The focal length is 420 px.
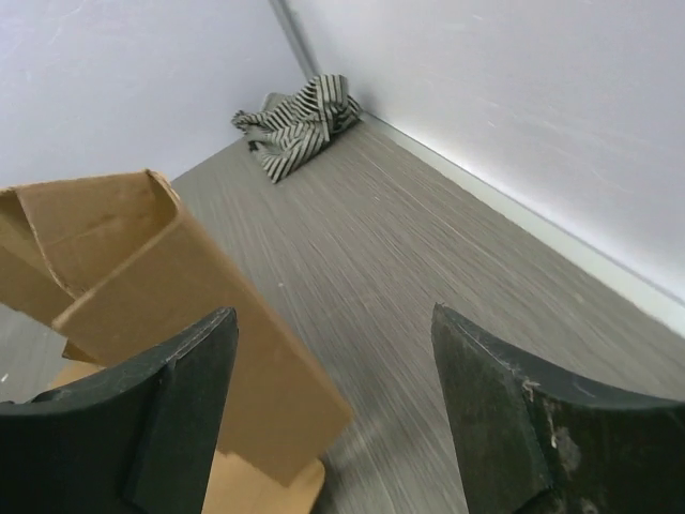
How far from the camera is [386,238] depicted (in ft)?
1.385

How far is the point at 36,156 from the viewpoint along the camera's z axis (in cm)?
75.6

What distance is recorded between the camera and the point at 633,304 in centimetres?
27.2

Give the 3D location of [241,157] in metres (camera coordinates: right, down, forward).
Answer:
(-0.166, -0.181, 0.733)

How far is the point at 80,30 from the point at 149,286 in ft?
2.427

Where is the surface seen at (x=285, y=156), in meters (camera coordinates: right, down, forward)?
(-0.074, -0.151, 0.605)

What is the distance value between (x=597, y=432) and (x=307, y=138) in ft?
1.933

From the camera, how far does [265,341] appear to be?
0.200 m

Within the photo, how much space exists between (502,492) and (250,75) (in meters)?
0.849

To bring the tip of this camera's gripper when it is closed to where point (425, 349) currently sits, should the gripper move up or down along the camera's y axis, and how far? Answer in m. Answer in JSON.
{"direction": "down", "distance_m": 0.048}

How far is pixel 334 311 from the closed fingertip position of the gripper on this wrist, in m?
0.234

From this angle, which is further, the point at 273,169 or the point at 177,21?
the point at 177,21

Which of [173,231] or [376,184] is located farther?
[376,184]

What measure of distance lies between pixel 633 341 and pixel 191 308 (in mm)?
259

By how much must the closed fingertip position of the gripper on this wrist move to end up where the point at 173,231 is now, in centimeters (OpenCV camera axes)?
(-5.9, -2.9, 0.7)

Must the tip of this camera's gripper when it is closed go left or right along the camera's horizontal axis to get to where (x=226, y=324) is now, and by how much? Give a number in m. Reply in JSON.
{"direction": "left", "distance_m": 0.034}

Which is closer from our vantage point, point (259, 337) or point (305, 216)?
point (259, 337)

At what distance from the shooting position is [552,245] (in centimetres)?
33.0

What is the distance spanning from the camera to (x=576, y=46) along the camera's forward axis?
0.241m

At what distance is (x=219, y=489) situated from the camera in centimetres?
29.6

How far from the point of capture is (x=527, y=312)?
0.986 ft

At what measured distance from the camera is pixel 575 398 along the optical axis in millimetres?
65

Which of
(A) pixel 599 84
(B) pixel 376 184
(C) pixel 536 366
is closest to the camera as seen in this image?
(C) pixel 536 366

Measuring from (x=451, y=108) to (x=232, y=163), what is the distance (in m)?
0.432

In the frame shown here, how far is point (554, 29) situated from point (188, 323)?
26.3cm

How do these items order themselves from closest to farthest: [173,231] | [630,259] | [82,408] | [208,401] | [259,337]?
[82,408] < [208,401] < [173,231] < [259,337] < [630,259]

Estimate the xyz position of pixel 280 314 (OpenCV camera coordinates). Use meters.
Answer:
(-0.054, 0.051, 0.409)
